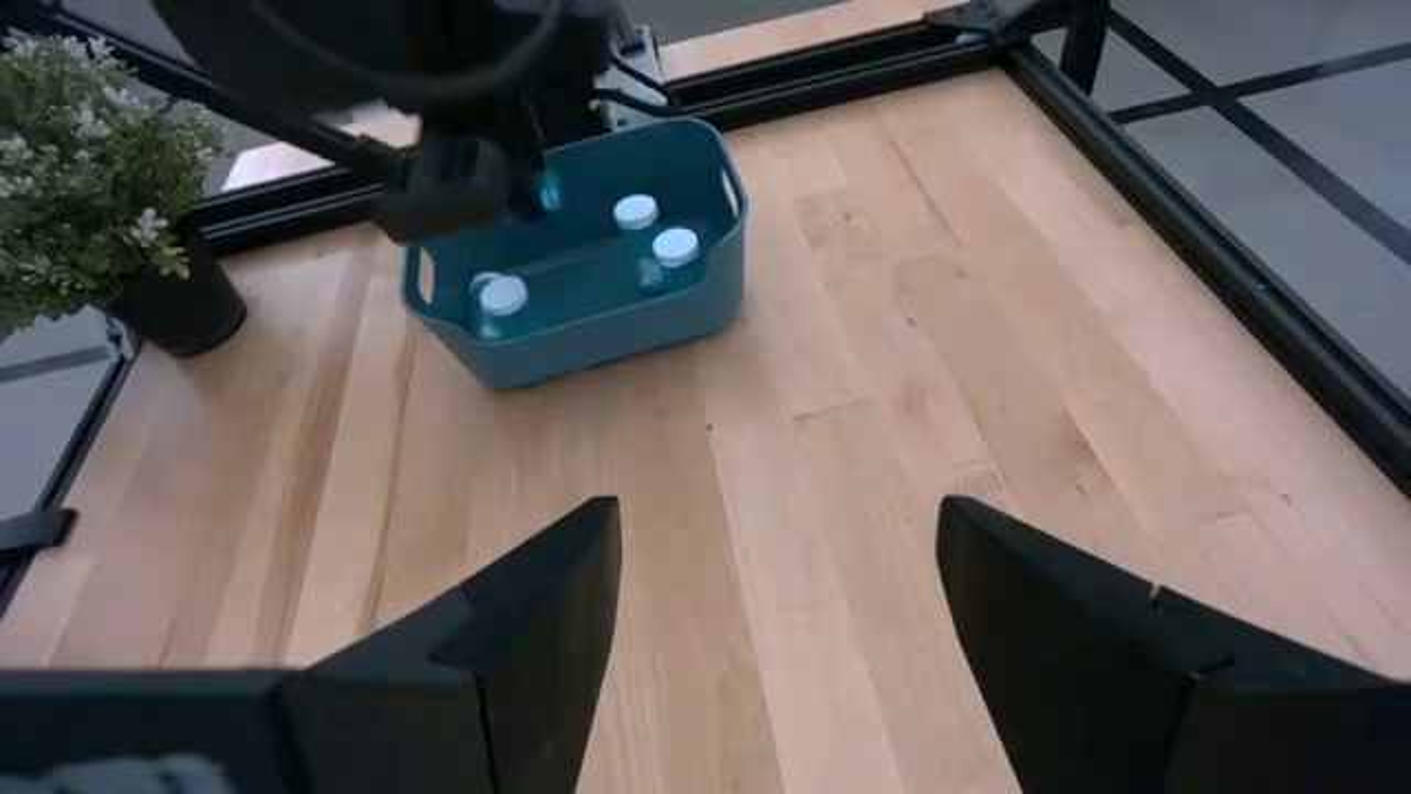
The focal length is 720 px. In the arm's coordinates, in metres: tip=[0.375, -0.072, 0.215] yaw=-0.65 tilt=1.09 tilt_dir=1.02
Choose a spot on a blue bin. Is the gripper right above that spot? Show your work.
Blue bin: at (664, 157)
Where the gripper would land: below the image
Gap right in the image ≈ -0.070 m
Gap up in the image ≈ 0.385 m
Image right, in the arm's axes = (cos(yaw), sin(yaw)) = (cos(-0.65), sin(-0.65)) = (0.796, -0.605)
Image up, in the arm's axes = (-sin(yaw), cos(yaw)) = (0.605, 0.796)
Move = gap right * image right + gap up * image up = -0.070 * (0.796, -0.605) + 0.385 * (0.605, 0.796) = (0.177, 0.349) m
New position = tip + move = (0.375, -0.072) + (0.177, 0.349) = (0.552, 0.277) m
Length of the move = sqrt(0.177^2 + 0.349^2) = 0.391 m
Lined up (within 0.02 m)? 0.391 >= 0.02, so no
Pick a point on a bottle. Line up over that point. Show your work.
Bottle: at (633, 212)
Where the gripper would land: below the image
Gap right in the image ≈ -0.086 m
Gap up in the image ≈ 0.320 m
Image right, in the arm's axes = (cos(yaw), sin(yaw)) = (cos(-0.65), sin(-0.65)) = (0.796, -0.605)
Image up, in the arm's axes = (-sin(yaw), cos(yaw)) = (0.605, 0.796)
Move = gap right * image right + gap up * image up = -0.086 * (0.796, -0.605) + 0.320 * (0.605, 0.796) = (0.125, 0.307) m
New position = tip + move = (0.375, -0.072) + (0.125, 0.307) = (0.500, 0.235) m
Length of the move = sqrt(0.125^2 + 0.307^2) = 0.331 m
Lined up before moving (within 0.02 m)? 0.331 >= 0.02, so no
